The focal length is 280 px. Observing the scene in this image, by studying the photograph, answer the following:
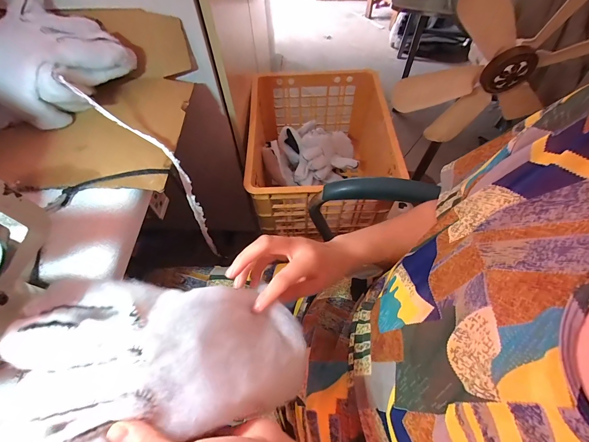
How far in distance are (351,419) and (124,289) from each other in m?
0.275

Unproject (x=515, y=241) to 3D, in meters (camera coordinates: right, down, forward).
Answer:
(0.169, 0.015, 0.218)

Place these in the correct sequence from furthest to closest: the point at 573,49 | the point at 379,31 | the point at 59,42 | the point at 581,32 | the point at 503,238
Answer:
1. the point at 379,31
2. the point at 581,32
3. the point at 573,49
4. the point at 59,42
5. the point at 503,238

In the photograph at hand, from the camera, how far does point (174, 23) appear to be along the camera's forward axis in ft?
1.542

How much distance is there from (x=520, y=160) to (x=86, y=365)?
1.185 feet

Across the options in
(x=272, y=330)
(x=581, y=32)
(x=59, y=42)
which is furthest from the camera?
(x=581, y=32)

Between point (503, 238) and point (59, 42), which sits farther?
point (59, 42)

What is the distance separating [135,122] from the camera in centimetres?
45.5

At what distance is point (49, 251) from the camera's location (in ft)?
1.132

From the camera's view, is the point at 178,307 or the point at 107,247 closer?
the point at 178,307

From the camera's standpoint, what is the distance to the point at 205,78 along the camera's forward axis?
0.554 meters

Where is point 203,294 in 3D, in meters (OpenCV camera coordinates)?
(-0.083, 0.067, 0.261)

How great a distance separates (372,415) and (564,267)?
241 mm

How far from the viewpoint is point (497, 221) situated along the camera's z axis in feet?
0.745

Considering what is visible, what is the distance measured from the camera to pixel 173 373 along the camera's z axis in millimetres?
203

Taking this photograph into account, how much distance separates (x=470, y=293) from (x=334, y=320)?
19.2cm

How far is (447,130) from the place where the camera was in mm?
809

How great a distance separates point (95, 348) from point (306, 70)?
7.318 feet

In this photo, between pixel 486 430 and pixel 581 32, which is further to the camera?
pixel 581 32

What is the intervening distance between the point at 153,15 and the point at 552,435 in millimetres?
660

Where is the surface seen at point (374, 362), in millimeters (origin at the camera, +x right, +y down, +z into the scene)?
(91, 161, 325)

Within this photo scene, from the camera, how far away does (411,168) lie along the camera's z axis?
1.245m

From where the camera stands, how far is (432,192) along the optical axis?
1.459ft
